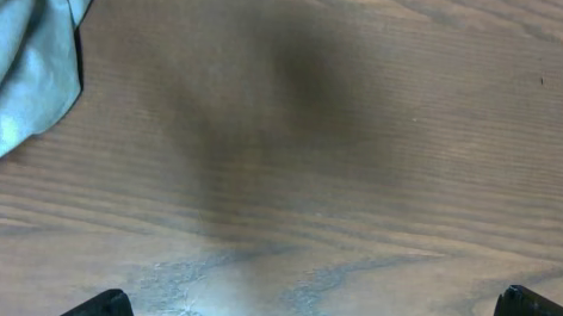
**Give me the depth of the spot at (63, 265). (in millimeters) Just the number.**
246

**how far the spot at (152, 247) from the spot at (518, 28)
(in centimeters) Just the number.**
32.3

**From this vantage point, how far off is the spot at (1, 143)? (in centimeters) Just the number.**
23.1

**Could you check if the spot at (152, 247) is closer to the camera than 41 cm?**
yes

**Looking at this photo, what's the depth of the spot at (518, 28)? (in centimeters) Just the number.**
30.1

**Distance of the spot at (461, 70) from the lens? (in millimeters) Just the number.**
290

